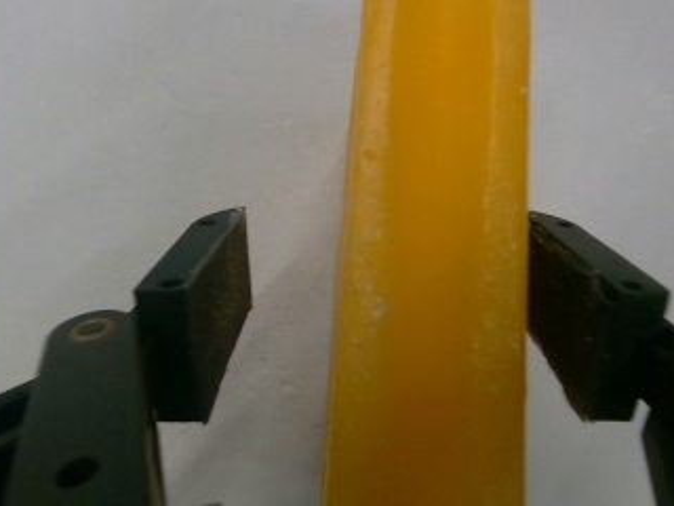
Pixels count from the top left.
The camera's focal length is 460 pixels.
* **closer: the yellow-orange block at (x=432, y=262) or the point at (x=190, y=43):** The yellow-orange block at (x=432, y=262)
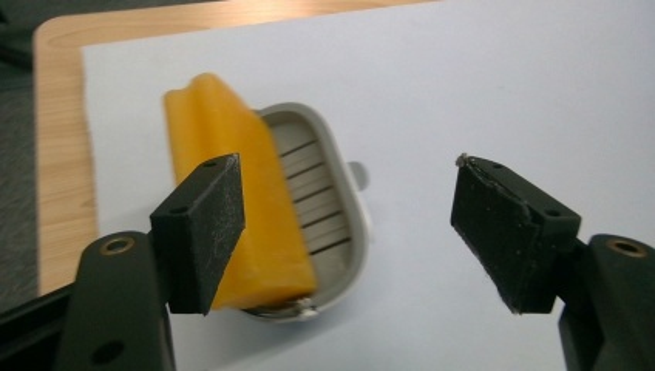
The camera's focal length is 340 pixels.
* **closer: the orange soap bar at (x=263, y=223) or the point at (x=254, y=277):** The point at (x=254, y=277)
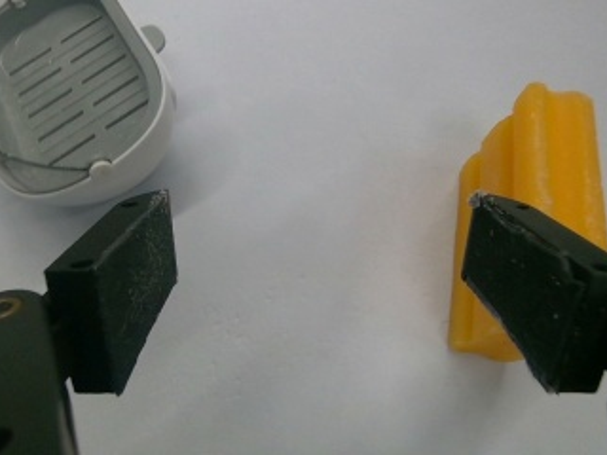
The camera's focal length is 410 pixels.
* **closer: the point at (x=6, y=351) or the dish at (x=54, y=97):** The point at (x=6, y=351)
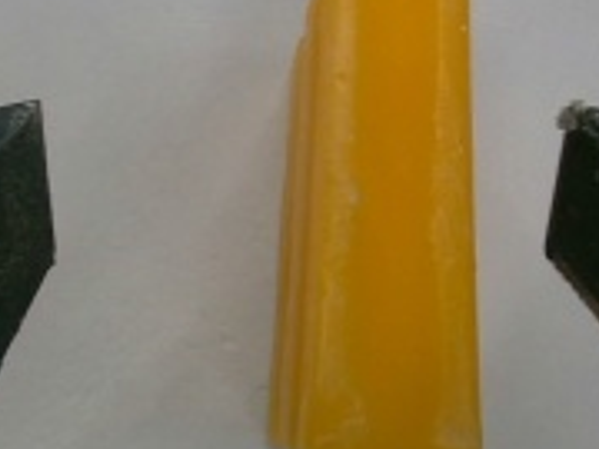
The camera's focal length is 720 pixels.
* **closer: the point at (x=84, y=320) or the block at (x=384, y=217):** The block at (x=384, y=217)
